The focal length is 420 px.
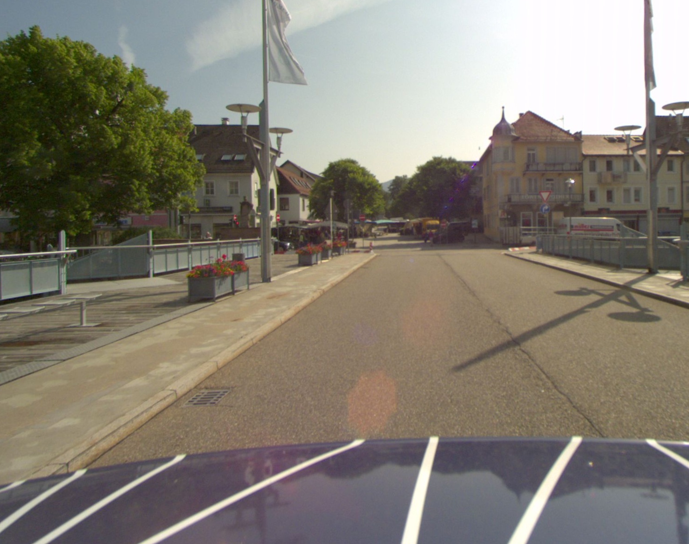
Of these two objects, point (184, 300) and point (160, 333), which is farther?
point (184, 300)

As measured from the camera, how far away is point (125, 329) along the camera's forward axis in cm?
792

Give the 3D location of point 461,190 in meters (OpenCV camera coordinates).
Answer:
(13.53, -9.20, 45.78)

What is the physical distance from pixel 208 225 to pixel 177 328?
38.0 meters

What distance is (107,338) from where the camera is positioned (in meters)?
7.36

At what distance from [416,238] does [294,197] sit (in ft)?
56.0

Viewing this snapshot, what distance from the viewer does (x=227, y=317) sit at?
8441 mm

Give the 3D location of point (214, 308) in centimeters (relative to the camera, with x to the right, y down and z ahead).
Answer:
(-245, 69, 938)

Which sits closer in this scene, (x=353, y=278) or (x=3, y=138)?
(x=353, y=278)

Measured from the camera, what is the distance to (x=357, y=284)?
42.5 ft

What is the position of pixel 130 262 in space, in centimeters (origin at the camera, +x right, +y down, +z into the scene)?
(-607, -38, 1427)

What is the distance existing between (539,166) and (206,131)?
35225 millimetres

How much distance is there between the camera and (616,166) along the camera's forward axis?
3798 centimetres

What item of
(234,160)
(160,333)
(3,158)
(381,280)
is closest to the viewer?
(160,333)

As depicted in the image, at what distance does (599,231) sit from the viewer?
3212 centimetres

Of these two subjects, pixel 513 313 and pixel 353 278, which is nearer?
pixel 513 313

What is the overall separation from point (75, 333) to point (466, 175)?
4240 centimetres

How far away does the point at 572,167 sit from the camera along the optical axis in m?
38.0

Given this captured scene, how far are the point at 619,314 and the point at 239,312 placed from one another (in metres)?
7.12

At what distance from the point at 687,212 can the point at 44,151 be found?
5256cm

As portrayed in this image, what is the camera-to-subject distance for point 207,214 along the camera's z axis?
43760 millimetres

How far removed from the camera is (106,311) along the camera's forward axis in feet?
31.6

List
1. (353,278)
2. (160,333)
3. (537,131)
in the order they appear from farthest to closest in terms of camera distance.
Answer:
(537,131) → (353,278) → (160,333)
